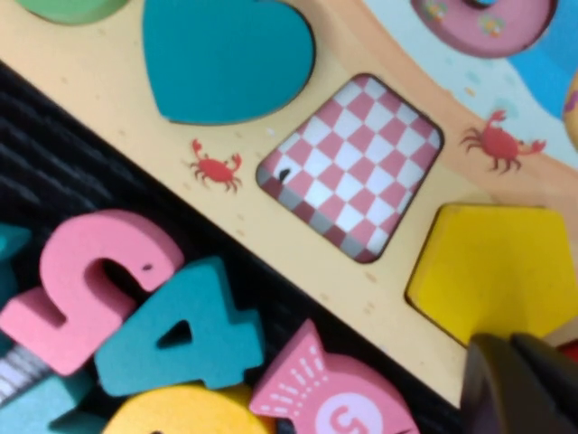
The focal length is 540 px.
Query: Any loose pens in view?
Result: no
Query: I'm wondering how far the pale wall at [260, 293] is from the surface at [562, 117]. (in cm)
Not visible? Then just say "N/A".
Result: N/A
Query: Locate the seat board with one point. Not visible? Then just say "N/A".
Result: N/A
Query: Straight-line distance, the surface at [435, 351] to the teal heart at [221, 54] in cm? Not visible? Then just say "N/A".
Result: 8.3
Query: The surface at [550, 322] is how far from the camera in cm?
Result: 12.2
